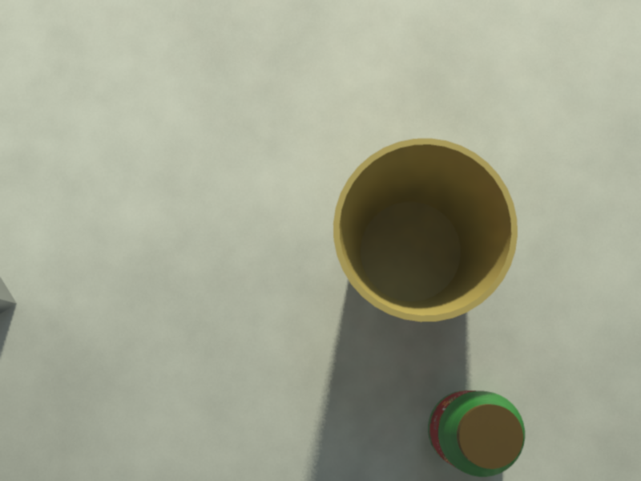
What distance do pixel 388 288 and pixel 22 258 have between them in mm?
205

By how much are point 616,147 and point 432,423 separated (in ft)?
0.620

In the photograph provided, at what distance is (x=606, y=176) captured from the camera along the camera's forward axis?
0.779 meters

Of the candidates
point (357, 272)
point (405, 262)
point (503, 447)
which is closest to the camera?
point (503, 447)

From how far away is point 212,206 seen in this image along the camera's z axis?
30.62 inches

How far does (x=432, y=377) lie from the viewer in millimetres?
768

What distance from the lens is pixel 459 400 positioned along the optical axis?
685 mm

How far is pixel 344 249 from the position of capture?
0.676 meters

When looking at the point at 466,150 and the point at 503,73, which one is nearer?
the point at 466,150

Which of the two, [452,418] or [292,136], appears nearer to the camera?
[452,418]

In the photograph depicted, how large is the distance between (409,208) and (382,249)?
0.028 m

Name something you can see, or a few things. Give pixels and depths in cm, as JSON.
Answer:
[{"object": "cup", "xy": [425, 229], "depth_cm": 77.2}]

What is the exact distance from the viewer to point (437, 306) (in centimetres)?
70.3

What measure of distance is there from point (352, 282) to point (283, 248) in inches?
4.86

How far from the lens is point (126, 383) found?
30.22 inches

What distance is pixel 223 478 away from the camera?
2.500 feet

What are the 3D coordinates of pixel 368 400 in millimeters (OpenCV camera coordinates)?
(26, 88, 766)

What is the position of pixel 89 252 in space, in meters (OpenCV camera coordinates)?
(-0.129, 0.006, 0.775)
